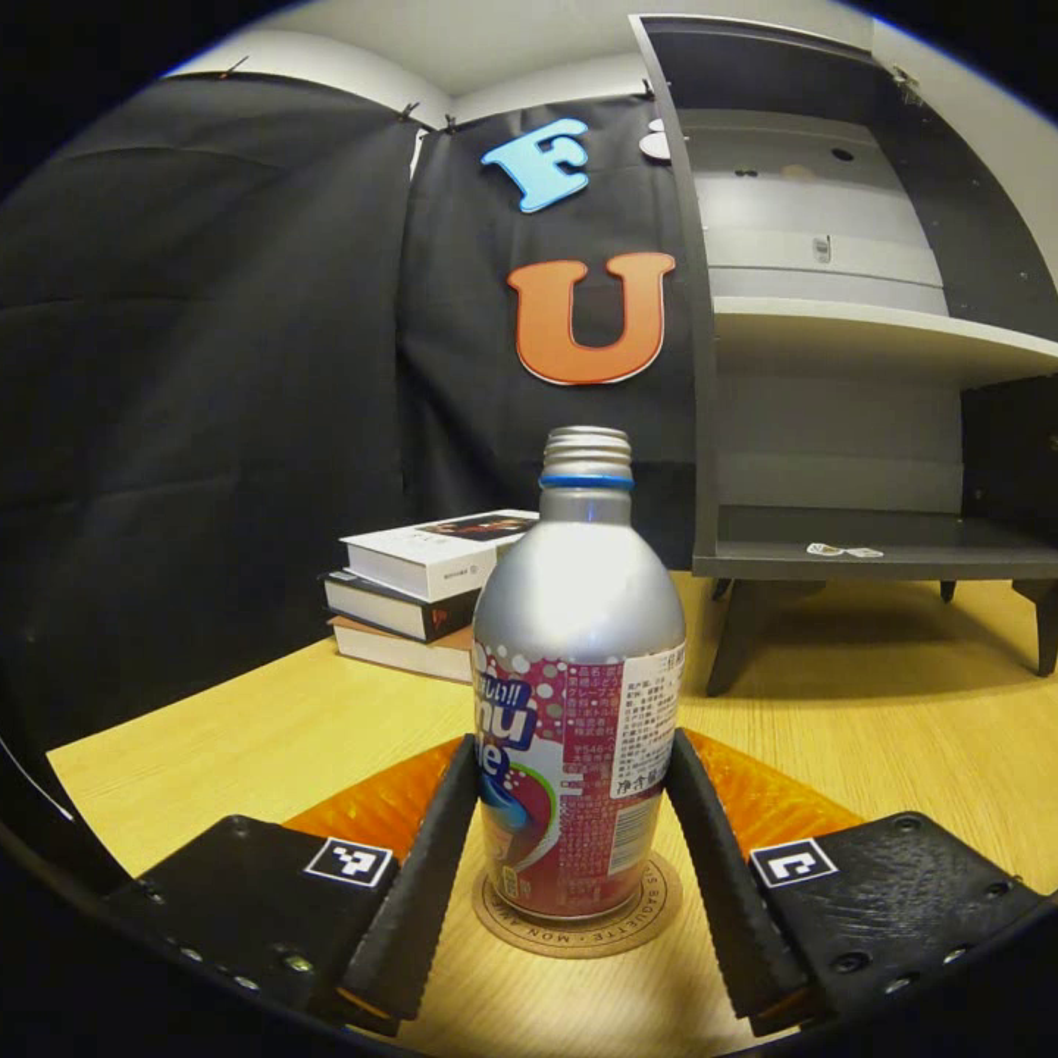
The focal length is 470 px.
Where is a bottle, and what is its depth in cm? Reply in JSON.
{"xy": [579, 691], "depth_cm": 10.0}
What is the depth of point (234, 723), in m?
0.280
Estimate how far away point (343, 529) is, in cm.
80.5
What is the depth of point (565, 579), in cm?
10.9
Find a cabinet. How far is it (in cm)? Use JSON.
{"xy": [870, 338], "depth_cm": 29.7}
